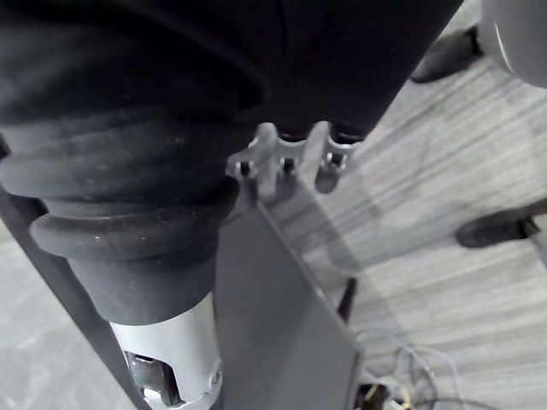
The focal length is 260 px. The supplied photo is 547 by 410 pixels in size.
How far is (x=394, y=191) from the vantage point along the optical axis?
59.5cm

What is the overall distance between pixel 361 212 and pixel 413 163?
0.16 meters

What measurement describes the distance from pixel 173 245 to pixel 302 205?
2.254 ft

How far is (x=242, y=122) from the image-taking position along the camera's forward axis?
0.192 feet

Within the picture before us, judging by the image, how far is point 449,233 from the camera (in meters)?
0.57

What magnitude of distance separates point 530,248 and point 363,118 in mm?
665

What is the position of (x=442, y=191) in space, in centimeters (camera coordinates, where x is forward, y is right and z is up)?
(54.8, 37.9, 5.0)

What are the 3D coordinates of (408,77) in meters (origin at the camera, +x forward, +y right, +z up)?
(0.075, 0.042, 0.040)

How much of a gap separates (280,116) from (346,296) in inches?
26.07

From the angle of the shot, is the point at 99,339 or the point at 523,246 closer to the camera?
the point at 99,339

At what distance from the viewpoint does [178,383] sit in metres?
0.08

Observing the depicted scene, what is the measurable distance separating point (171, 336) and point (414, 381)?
0.95m

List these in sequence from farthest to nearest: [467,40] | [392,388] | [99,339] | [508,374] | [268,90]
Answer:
[392,388]
[508,374]
[467,40]
[99,339]
[268,90]

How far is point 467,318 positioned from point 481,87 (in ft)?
1.70

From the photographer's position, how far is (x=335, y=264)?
74.4 centimetres

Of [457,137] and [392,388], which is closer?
[457,137]

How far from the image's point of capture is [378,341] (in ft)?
2.52

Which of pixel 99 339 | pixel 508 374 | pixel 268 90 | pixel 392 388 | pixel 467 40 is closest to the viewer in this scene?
pixel 268 90

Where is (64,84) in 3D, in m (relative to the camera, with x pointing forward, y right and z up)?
(0.034, -0.027, 0.017)

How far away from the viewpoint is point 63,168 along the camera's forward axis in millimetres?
41

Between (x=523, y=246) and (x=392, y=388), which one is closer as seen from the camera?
(x=523, y=246)

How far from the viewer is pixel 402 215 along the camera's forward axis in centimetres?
60.4

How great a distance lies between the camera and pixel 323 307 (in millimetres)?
505
